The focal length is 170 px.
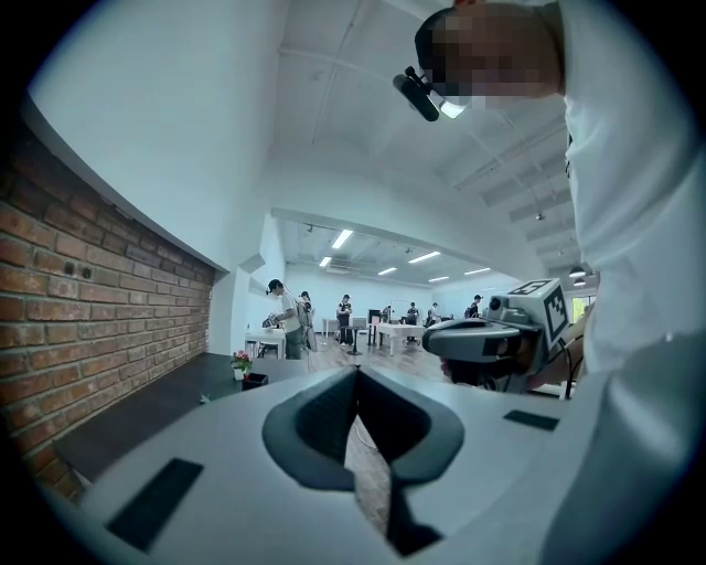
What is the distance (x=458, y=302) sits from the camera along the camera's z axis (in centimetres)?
447.4

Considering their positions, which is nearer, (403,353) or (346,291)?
(403,353)

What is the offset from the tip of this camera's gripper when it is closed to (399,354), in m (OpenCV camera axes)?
(1.232, 1.919, 4.102)

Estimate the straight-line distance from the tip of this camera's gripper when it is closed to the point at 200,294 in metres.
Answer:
1.39

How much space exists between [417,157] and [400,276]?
360.0cm

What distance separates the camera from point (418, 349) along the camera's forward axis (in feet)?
15.54

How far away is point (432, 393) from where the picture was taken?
0.216 ft

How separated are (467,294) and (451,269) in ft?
2.87

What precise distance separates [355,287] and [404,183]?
3.72m

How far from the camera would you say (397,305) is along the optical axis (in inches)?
205.46

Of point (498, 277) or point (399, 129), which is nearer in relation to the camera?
point (399, 129)

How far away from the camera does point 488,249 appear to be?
9.011 feet

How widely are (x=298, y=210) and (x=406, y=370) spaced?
3460 mm

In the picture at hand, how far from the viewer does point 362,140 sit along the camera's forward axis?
1.87 metres

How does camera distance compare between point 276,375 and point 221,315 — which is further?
point 221,315

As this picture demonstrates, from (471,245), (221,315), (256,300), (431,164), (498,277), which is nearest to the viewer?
(221,315)

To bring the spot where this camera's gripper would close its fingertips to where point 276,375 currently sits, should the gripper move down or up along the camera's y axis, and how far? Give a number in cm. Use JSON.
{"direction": "down", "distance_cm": 54.2}

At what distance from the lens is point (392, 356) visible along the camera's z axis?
4.04m

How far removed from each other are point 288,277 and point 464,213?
16.814 feet

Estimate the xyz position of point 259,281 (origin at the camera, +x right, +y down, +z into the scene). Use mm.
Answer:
(-1377, -2, 2244)

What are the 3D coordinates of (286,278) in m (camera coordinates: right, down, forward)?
(-2.247, -0.114, 5.289)

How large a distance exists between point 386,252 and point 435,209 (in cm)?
271.2

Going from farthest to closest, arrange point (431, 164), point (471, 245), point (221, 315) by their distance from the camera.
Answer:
point (471, 245), point (431, 164), point (221, 315)

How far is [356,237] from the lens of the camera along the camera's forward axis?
460.4 cm

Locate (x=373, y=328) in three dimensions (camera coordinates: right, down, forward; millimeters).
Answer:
(622, 1490, 5219)

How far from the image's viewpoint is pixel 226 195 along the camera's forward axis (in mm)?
908

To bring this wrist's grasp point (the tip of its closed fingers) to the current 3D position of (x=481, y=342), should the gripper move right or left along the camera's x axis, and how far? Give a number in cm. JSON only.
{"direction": "right", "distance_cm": 12.3}
